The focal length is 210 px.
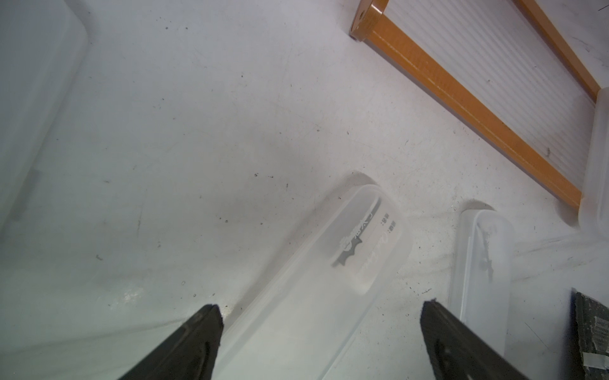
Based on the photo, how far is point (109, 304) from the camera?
0.121 metres

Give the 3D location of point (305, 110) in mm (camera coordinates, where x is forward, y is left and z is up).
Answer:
(166, 5, 58)

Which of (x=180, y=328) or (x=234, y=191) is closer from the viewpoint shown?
(x=180, y=328)

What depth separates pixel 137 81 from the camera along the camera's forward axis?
4.99 inches

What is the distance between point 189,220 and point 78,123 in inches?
2.95

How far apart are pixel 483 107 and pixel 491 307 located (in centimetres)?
21.5

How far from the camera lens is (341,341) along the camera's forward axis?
0.580 feet

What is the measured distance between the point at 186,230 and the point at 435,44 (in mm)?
265

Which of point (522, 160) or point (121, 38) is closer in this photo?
point (121, 38)

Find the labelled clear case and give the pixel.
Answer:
(346,256)

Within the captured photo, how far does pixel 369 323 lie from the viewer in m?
0.187

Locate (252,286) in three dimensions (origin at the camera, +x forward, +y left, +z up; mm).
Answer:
(151, 42, -64)

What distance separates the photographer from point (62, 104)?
11.5 cm

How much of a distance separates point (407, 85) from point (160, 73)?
20.0 centimetres

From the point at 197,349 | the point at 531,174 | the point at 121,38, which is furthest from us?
the point at 531,174

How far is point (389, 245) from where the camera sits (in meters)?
0.195

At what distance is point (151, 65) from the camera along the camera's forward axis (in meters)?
0.129

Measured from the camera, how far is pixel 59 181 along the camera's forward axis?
11.4cm
